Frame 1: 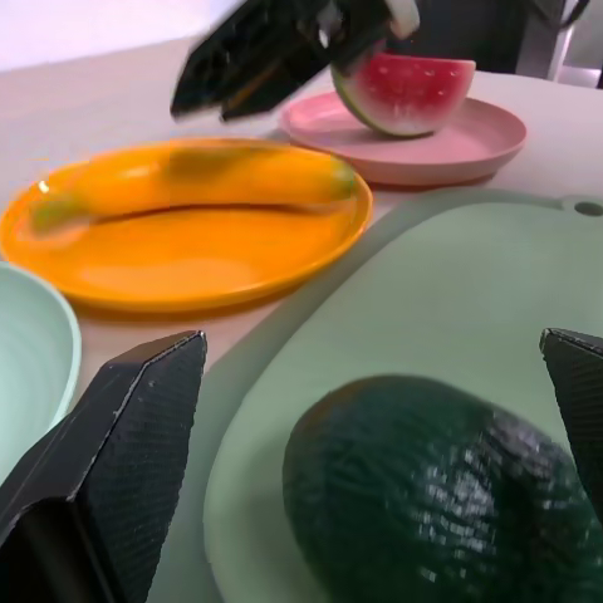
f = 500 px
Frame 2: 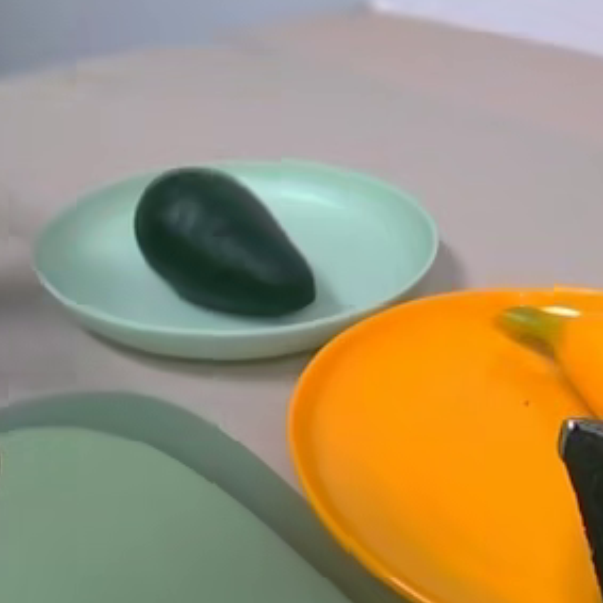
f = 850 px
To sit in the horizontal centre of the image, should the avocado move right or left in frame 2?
right
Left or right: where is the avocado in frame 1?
right
